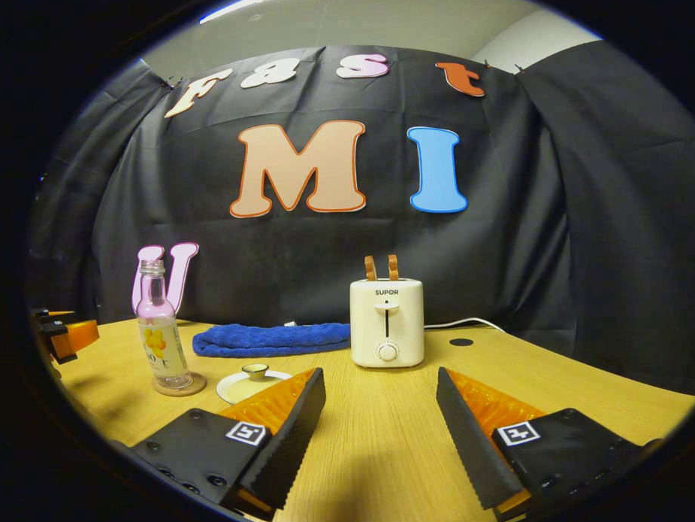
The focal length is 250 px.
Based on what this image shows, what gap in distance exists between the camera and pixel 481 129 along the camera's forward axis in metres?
0.618

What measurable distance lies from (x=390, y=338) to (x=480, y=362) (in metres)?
0.179

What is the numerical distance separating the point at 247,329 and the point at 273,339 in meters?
0.105

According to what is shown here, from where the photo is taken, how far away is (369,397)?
0.282 m

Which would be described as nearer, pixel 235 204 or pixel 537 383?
pixel 537 383

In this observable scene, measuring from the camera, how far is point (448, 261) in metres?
0.607

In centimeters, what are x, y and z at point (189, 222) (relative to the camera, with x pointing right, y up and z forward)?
(-53.5, 14.8, 67.4)

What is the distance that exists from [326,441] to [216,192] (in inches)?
30.48

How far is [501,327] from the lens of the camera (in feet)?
1.881

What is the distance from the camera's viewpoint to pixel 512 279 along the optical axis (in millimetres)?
556

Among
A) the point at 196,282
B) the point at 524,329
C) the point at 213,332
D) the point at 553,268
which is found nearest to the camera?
the point at 213,332

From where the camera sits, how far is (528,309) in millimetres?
540

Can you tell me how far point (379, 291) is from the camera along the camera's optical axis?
0.383 meters

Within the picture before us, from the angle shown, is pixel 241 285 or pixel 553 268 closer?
pixel 553 268

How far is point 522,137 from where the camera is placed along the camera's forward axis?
0.538 meters

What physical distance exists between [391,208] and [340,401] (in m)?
0.543

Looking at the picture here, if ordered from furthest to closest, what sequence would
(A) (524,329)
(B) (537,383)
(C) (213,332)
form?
(A) (524,329), (C) (213,332), (B) (537,383)

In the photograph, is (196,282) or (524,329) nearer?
(524,329)

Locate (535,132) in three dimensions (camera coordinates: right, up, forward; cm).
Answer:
(61.2, 52.1, 52.4)

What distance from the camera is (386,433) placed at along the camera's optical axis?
0.190 meters

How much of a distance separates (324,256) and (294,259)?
0.296 feet

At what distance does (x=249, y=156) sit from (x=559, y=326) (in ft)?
3.625

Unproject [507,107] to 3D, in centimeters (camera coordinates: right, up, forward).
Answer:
(55.5, 66.8, 57.4)
